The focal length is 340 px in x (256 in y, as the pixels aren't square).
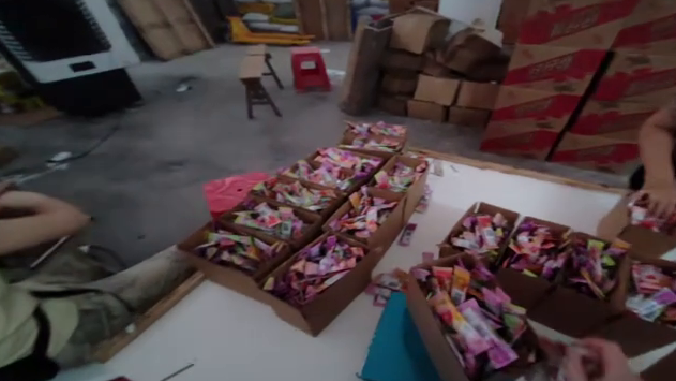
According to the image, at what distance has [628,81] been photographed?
1731 millimetres

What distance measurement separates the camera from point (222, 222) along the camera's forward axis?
0.851m

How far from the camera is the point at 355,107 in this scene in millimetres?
3200

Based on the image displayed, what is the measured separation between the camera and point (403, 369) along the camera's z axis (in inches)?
23.76

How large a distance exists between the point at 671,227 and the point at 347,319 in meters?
0.911

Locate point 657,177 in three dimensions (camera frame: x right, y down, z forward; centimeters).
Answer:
(90.8, -4.9, 84.0)

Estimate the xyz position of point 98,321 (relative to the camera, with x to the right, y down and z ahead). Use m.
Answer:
(-0.597, 0.440, 0.924)

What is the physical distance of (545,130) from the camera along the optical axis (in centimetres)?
223.8

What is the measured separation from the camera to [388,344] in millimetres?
623

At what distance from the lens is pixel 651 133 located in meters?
0.871

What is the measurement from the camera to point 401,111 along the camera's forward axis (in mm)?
3283

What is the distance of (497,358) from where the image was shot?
0.397 m

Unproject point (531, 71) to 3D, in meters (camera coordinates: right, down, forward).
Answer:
(1.209, -0.978, 1.978)
